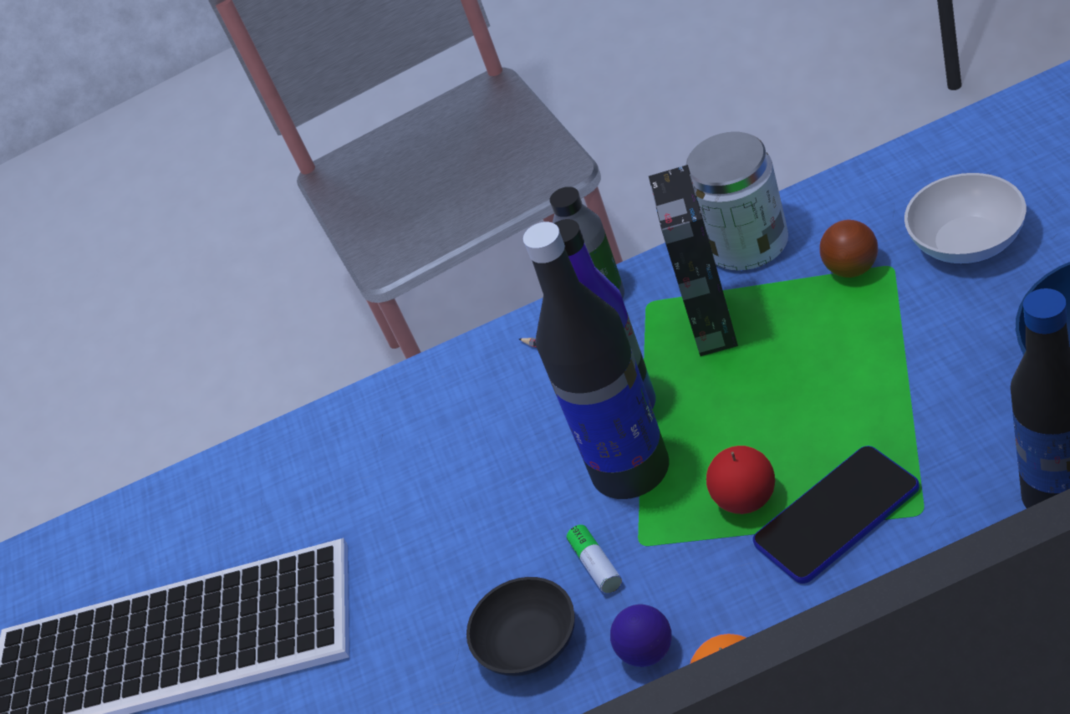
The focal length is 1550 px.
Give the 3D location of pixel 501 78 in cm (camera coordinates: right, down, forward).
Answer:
(-6.1, -49.9, 276.5)

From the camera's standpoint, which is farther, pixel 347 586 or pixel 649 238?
pixel 649 238

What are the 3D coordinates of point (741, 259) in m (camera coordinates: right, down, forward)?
(0.209, -0.099, 1.565)

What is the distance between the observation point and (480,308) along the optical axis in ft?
10.04

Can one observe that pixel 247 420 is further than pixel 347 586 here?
Yes

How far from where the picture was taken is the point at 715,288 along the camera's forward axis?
1455 mm

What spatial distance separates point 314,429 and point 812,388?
0.51m

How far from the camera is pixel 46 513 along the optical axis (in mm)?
3014

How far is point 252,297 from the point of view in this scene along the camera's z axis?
329.0 centimetres

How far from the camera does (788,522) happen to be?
4.410ft

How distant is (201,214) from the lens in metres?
3.55

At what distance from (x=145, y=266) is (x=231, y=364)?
46.0 cm

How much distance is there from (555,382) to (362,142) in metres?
1.51

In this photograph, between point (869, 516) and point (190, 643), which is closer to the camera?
point (869, 516)

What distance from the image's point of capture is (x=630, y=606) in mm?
1286

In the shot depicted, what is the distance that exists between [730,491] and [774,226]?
0.33m

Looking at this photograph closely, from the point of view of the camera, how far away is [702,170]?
1520 millimetres
